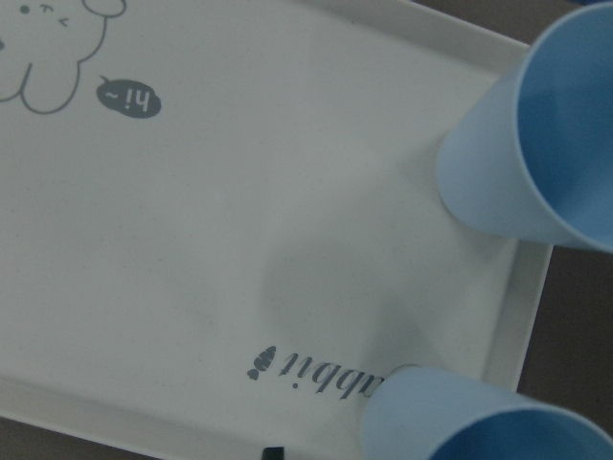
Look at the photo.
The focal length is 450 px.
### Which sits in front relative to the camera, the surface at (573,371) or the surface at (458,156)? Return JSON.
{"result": "surface at (458,156)"}

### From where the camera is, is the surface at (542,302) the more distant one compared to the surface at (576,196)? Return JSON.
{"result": true}

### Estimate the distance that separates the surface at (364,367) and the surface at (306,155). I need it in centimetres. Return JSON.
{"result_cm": 10.0}

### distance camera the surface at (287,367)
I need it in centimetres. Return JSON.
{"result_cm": 19.9}

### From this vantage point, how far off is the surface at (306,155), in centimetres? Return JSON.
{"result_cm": 20.4}

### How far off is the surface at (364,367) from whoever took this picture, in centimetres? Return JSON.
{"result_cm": 20.2}

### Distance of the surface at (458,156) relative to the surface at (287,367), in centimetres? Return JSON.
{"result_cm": 11.5}

